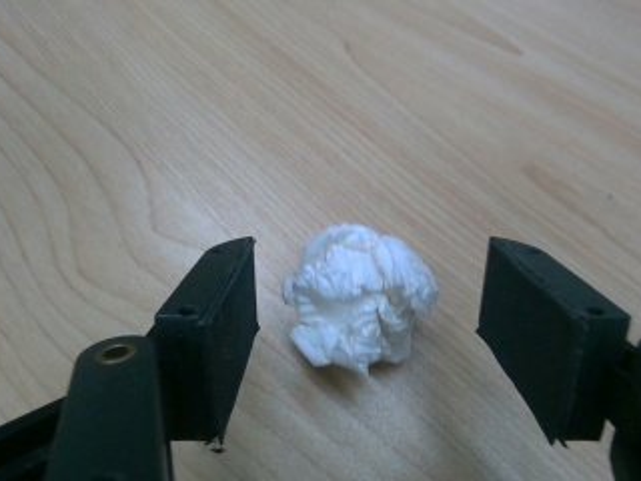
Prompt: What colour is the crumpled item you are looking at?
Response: It is white.

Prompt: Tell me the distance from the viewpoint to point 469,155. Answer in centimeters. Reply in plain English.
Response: Point 469,155 is at a depth of 15.6 centimeters.

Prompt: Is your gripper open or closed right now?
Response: My gripper is open.

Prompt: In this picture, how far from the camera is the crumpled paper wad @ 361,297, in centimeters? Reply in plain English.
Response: The crumpled paper wad @ 361,297 has a depth from the camera of 9.9 centimeters.

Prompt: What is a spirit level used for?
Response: A spirit level is used to check whether a surface is perfectly horizontal or vertical.

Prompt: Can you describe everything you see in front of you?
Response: I see a crumpled wad that looks like tissue or paper resting on a surface with a light wood grain. My two dark gripper jaws reach in from the left and right, with the wad between them. Nothing else is lying on the surface nearby.

